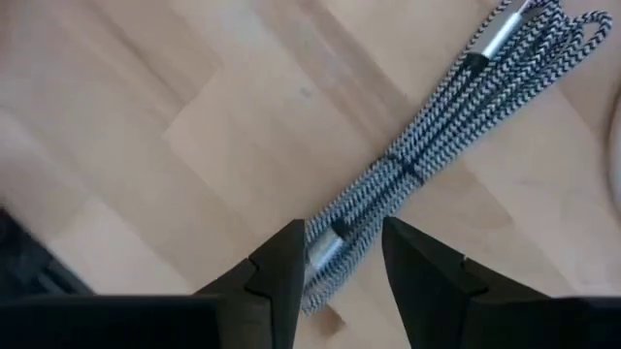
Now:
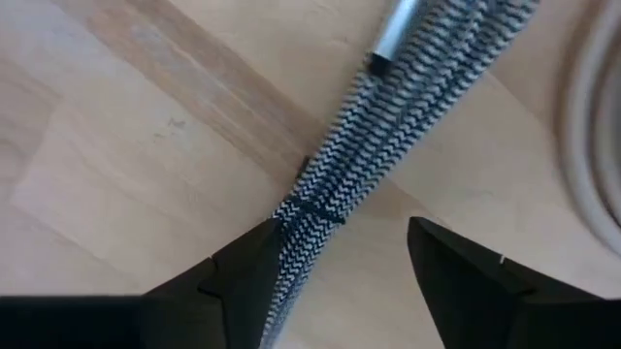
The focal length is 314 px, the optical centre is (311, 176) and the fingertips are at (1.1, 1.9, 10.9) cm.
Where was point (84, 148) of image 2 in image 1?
[229, 103]
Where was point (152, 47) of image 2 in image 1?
[302, 33]
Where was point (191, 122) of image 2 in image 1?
[316, 94]
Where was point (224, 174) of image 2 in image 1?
[331, 135]
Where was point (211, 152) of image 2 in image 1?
[325, 117]
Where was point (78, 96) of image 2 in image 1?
[236, 64]
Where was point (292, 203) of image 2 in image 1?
[386, 157]
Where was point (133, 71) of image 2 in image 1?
[282, 49]
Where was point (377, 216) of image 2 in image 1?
[445, 188]
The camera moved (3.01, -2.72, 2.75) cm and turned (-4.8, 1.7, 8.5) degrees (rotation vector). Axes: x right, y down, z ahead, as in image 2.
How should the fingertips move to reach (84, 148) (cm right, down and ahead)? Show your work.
In image 1: (229, 103)
Lens distortion: small
With the camera's turn undone = (229, 103) rotated by (4.8, -1.7, -8.5) degrees = (205, 88)
Parallax in x = 205 - 84 = 121 px
Pixels from centre = 205 - 311 = -106 px
Depth = (focal length * move right - pixels from centre * move ahead) / parallax = (314 * 3.01 - (-106) * 2.75) / 121 = (945.14 - (-291.5)) / 121 = 1236.64 / 121 = 10.2 cm
Right of the camera = (x - centre x) * depth / focal length = (84 - 311) * 10.2 / 314 = -7.4 cm
Down from the camera = (y - centre y) * depth / focal length = (148 - 176) * 10.2 / 314 = -0.9 cm
From the fingertips = (right, down, depth) - fingertips = (-7.4, -0.9, 10.2) - (1.1, 1.9, 10.9) = (-8.5, -2.8, -0.7) cm
Is that point where the fingertips would close? no
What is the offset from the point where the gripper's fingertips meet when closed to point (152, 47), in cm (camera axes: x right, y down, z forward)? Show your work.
In image 1: (302, 33)
Lens distortion: small
With the camera's turn undone = (302, 33) rotated by (4.8, -1.7, -8.5) degrees = (268, 3)
Parallax in x = 268 - 152 = 116 px
Pixels from centre = 268 - 311 = -43 px
Depth = (focal length * move right - pixels from centre * move ahead) / parallax = (314 * 3.01 - (-43) * 2.75) / 116 = (945.14 - (-118.25)) / 116 = 1063.39 / 116 = 9.2 cm
Right of the camera = (x - centre x) * depth / focal length = (152 - 311) * 9.2 / 314 = -4.7 cm
Down from the camera = (y - centre y) * depth / focal length = (47 - 176) * 9.2 / 314 = -3.8 cm
From the fingertips = (right, down, depth) - fingertips = (-4.7, -3.8, 9.2) - (1.1, 1.9, 10.9) = (-5.8, -5.7, -1.7) cm
Is that point where the fingertips would close? no
